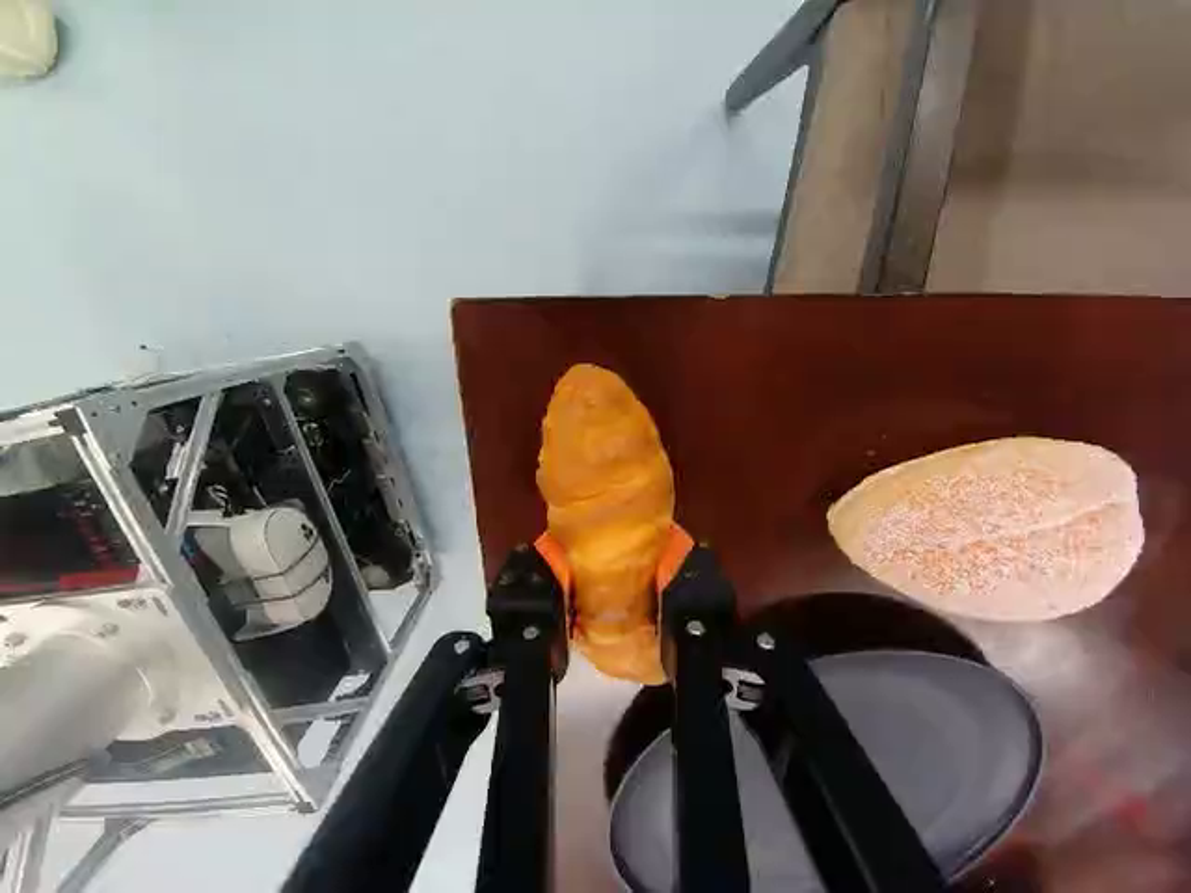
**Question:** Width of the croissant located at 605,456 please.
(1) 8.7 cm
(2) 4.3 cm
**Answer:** (2)

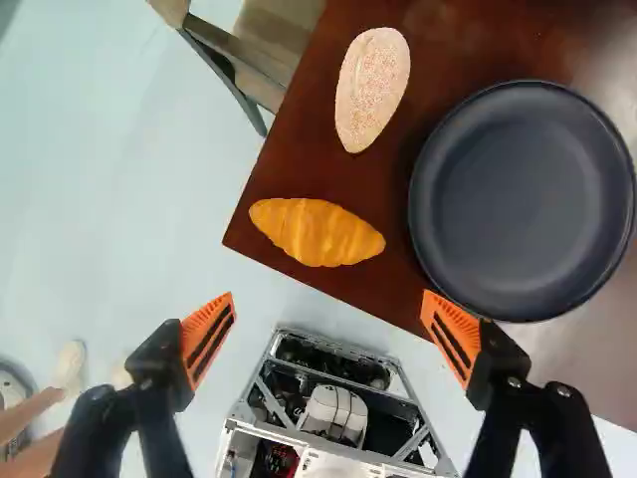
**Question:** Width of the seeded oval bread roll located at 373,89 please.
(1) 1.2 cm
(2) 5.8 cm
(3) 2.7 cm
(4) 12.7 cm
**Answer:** (2)

